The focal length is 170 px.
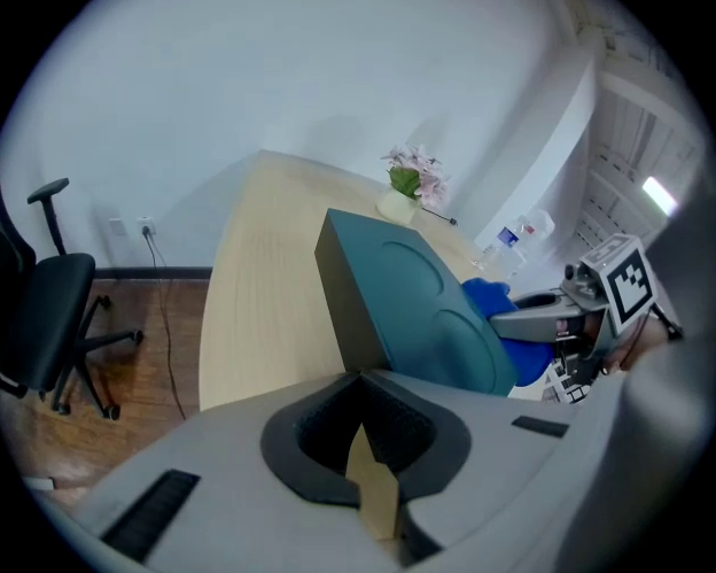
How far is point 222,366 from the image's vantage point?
10.0cm

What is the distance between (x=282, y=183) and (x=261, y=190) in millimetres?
77

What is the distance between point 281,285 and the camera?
173 mm

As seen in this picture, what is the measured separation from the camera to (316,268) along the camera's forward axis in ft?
0.69

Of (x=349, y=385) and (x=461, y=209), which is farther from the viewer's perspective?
(x=461, y=209)

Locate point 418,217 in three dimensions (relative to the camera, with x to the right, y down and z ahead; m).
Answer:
(0.226, -0.259, 0.604)

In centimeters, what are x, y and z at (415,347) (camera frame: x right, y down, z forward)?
(4.3, 4.5, 12.1)

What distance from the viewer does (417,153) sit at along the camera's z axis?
1.143ft

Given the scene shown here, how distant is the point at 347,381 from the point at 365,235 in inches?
5.28

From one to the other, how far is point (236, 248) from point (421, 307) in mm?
210

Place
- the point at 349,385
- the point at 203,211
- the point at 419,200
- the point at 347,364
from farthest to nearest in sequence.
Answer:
the point at 203,211 > the point at 419,200 > the point at 347,364 > the point at 349,385

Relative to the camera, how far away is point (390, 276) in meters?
0.15

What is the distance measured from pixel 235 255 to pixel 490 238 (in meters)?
1.53

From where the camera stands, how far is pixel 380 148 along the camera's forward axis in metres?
0.66

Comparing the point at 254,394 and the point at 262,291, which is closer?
the point at 254,394

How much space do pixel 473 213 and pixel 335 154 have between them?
103.3 cm

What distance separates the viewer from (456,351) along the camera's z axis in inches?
5.19

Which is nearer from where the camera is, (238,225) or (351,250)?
(351,250)

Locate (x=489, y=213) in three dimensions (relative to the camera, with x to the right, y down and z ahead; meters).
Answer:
(0.914, -0.512, 0.982)

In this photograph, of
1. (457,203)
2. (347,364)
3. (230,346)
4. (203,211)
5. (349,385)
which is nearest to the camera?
(349,385)

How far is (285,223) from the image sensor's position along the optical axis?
247 millimetres

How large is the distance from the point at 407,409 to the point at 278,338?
11.6cm

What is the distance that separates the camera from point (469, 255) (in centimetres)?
58.4
